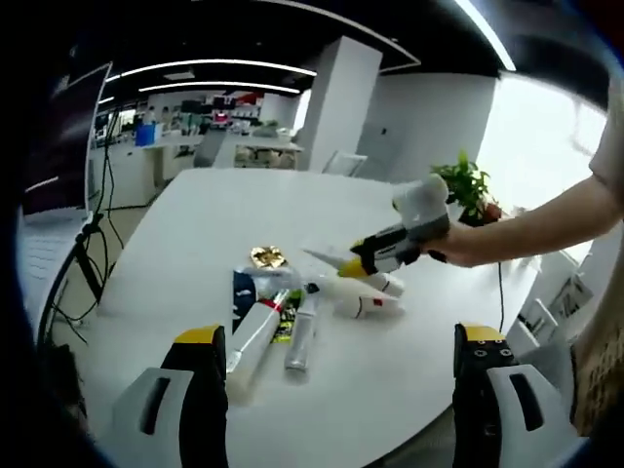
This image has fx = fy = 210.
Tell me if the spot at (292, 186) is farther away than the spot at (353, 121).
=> Nope.
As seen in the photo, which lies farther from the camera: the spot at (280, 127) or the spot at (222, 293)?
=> spot at (280, 127)
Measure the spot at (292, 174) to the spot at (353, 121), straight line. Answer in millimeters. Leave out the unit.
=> 2116
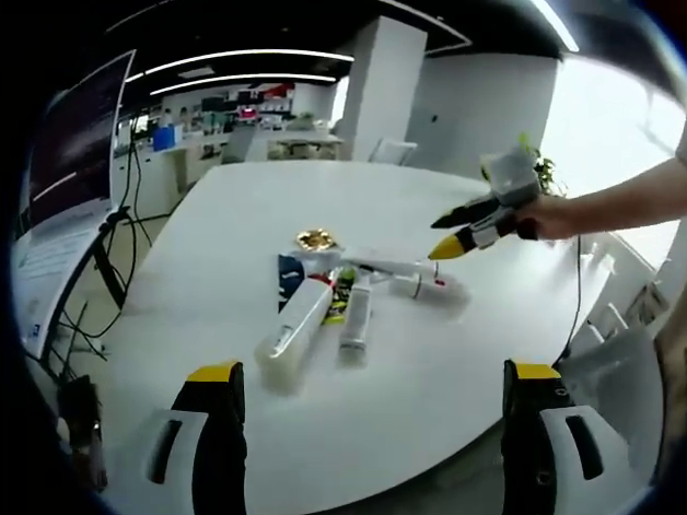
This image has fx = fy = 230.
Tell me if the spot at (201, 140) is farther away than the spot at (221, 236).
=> Yep.
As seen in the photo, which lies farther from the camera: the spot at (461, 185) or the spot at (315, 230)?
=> spot at (461, 185)
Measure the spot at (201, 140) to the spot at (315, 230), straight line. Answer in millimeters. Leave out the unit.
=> 2660
